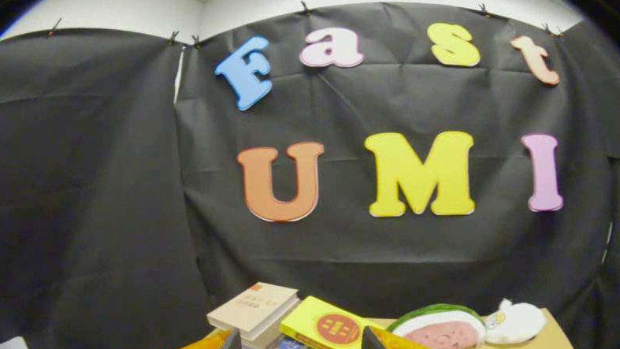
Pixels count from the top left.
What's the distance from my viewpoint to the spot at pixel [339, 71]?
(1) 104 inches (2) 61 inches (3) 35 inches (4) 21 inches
(3) 35 inches
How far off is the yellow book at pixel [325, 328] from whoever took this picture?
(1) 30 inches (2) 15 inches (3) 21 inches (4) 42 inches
(3) 21 inches
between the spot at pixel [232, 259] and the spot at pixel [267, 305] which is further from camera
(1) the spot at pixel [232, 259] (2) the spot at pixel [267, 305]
(1) the spot at pixel [232, 259]
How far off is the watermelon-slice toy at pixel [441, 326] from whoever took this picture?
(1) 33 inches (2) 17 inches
(2) 17 inches
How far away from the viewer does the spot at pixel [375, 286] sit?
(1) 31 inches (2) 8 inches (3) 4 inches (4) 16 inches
(1) 31 inches
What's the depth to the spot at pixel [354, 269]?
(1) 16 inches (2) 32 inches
(2) 32 inches
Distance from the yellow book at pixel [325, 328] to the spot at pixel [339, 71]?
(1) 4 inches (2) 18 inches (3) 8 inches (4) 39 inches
(4) 39 inches
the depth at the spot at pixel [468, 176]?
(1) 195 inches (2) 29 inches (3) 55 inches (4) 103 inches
(2) 29 inches
